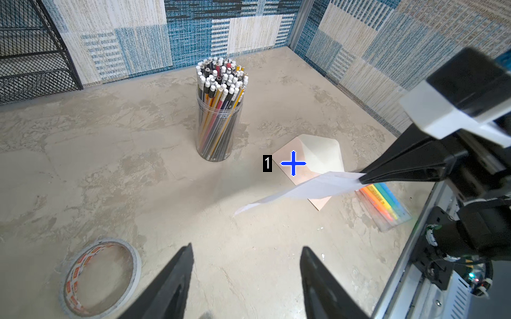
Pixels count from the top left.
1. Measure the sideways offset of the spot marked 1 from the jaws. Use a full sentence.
The left/right displacement of the spot marked 1 relative to the tool tip is 12.6cm to the right.
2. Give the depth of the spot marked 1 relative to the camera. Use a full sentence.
Judging by eye, the spot marked 1 is 45.1cm from the camera.
